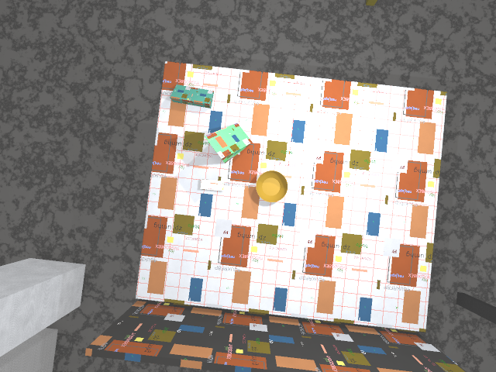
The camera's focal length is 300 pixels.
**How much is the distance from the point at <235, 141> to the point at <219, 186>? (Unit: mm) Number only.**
180

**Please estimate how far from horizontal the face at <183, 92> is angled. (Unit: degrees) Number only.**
37

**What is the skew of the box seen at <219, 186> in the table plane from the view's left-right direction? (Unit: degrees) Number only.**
5

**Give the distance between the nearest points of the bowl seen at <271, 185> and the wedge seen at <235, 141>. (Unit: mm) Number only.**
120

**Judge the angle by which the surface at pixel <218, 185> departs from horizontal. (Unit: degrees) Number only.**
1

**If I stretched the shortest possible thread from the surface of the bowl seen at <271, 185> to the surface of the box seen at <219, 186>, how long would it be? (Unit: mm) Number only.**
125

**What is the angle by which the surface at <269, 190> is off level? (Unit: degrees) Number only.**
1

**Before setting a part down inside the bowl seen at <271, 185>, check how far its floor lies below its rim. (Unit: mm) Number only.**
44

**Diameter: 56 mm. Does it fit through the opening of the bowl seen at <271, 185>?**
yes

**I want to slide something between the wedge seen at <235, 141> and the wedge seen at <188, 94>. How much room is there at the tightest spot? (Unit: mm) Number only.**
107

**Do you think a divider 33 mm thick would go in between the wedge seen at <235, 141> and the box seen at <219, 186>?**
yes

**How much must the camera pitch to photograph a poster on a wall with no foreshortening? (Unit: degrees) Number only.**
88

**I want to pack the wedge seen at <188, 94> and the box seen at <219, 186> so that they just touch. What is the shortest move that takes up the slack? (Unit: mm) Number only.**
277

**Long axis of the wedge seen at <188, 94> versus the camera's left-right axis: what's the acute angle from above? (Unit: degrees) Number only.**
10

